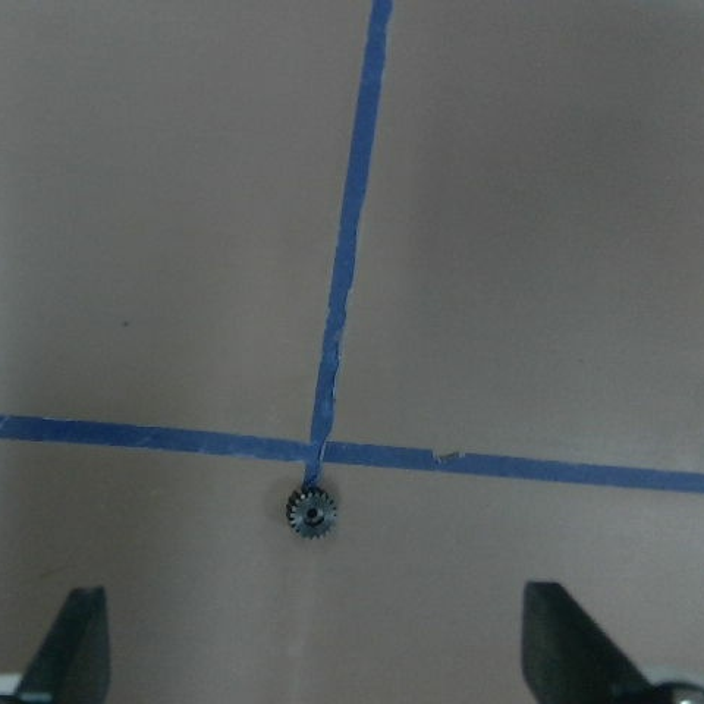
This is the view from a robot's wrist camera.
Fingertips to the small toothed steel gear at <310, 509>, what's the distance? (in millimeters)
It's 146 mm.

